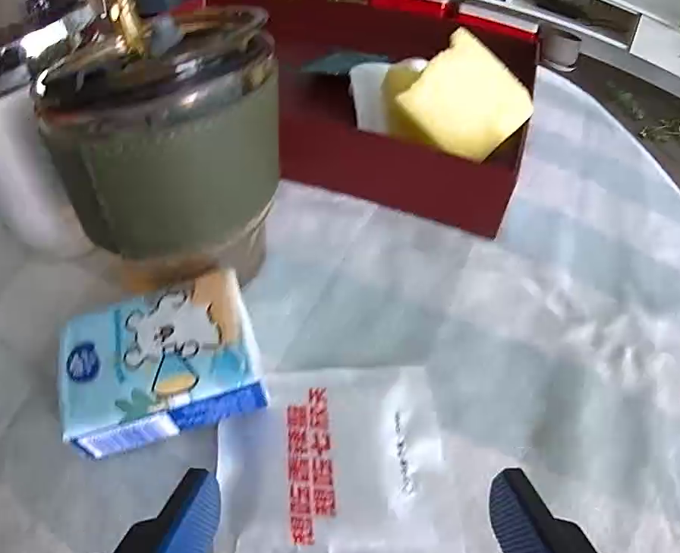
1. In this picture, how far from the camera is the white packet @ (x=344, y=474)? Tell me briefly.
Close to 13.7 cm.
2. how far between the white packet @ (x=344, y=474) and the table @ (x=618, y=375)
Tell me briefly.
Roughly 12.9 cm.
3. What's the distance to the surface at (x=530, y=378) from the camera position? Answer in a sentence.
That's 17.5 cm.
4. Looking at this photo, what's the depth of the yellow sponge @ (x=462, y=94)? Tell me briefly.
Somewhere near 21.8 cm.
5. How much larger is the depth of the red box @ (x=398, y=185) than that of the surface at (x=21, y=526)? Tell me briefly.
By about 10.2 cm.
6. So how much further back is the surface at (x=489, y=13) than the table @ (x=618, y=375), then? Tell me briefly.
143.7 cm more distance.
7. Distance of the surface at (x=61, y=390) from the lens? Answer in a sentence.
I'd say 14.0 cm.
